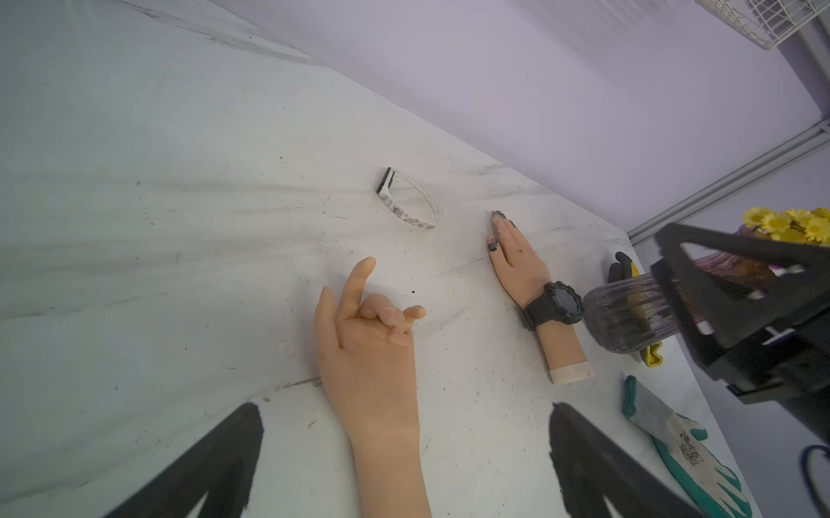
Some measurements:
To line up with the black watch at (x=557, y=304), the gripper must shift right.
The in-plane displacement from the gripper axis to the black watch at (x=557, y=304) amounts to 183 millimeters right and 123 millimeters down.
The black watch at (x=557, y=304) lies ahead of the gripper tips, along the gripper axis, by 229 millimeters.
